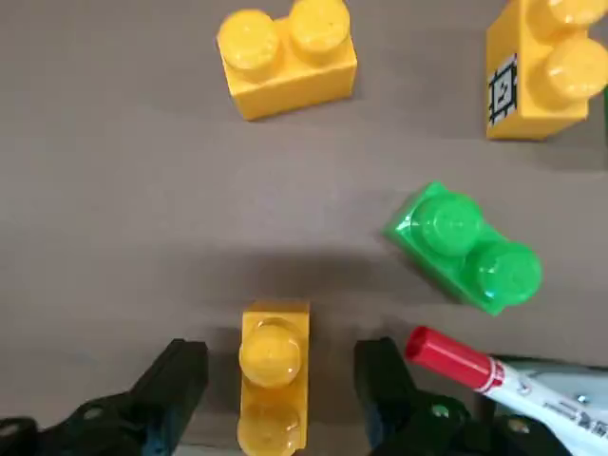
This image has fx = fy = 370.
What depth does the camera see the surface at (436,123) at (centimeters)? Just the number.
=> 20.8
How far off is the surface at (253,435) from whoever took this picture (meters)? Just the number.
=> 0.150
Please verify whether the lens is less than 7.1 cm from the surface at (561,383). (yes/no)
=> no
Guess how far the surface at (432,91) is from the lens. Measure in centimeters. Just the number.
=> 20.9
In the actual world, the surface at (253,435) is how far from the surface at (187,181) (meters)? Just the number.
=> 0.136
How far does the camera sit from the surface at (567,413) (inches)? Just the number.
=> 6.1
